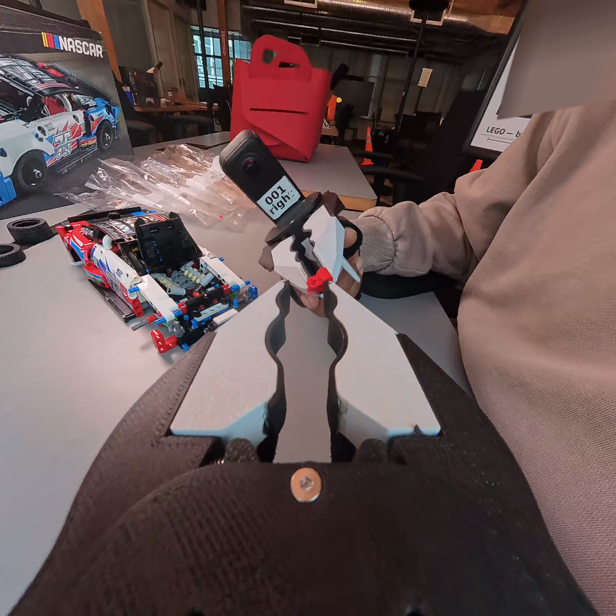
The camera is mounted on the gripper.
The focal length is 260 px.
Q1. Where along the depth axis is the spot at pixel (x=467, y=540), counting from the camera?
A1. 4.3 cm.

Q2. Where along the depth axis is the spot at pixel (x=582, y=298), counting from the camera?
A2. 17.8 cm.

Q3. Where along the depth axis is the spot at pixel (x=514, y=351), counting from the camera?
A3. 21.4 cm.

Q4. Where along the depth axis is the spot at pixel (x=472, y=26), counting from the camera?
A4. 458.6 cm.

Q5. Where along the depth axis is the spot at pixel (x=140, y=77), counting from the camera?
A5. 233.7 cm.

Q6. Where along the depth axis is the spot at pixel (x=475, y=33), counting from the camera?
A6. 465.9 cm.

